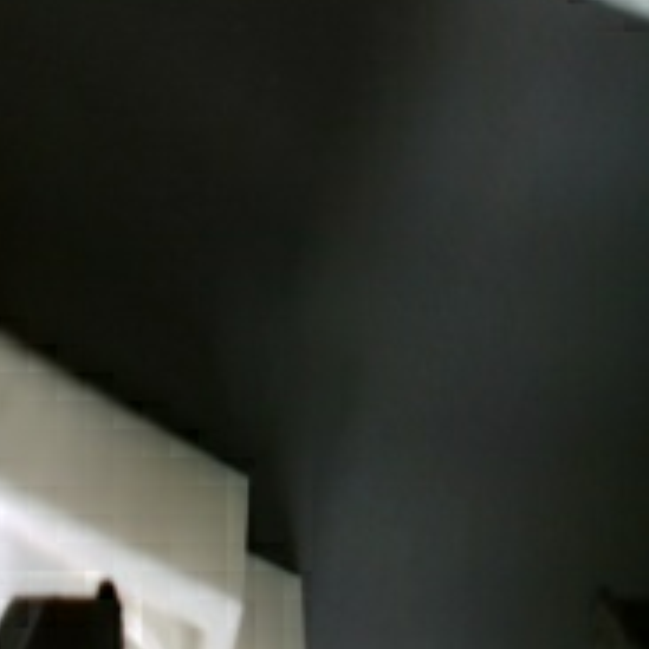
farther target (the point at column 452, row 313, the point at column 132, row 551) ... The point at column 452, row 313
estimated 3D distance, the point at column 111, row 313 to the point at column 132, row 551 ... 37 mm
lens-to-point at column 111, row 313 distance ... 146 mm
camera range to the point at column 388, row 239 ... 149 mm
